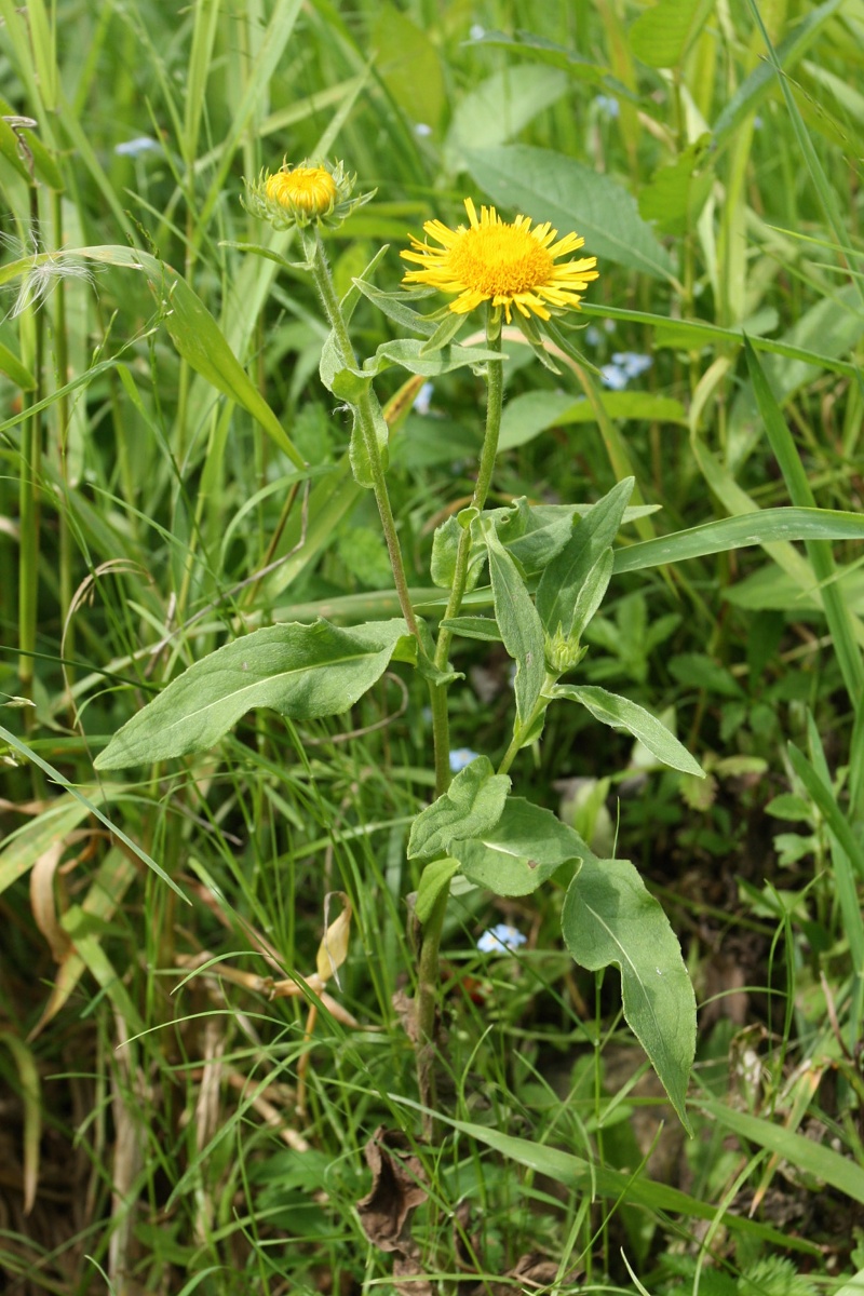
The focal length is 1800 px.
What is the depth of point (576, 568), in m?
0.380
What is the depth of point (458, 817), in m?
0.356
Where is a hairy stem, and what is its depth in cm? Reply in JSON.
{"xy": [443, 728], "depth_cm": 39.0}
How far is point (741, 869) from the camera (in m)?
0.522
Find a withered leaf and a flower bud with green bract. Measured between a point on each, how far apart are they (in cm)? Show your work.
Withered leaf: at (391, 1190), depth ~ 40.2 cm
Flower bud with green bract: at (305, 196), depth ~ 35.2 cm
Offset in the image plane ~ 21.0 cm
Depth offset = 40.2 - 35.2 = 5.0 cm
Distance = sqrt(offset in the image plane**2 + depth offset**2) = sqrt(21.0**2 + 5.0**2) = 21.6 cm
